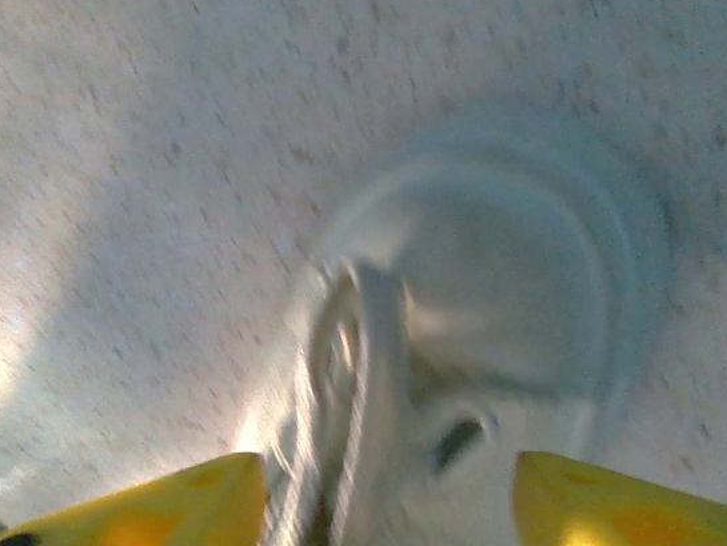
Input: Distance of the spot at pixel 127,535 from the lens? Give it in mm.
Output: ~73 mm.
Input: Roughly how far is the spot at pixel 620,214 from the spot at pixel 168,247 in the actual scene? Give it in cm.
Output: ~17.6 cm.
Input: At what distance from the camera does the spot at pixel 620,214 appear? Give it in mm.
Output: ~135 mm.
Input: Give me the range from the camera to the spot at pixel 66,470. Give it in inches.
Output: ~11.5 in.
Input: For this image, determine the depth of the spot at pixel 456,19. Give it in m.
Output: ~0.151 m.
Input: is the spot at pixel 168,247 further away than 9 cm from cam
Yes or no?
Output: Yes.
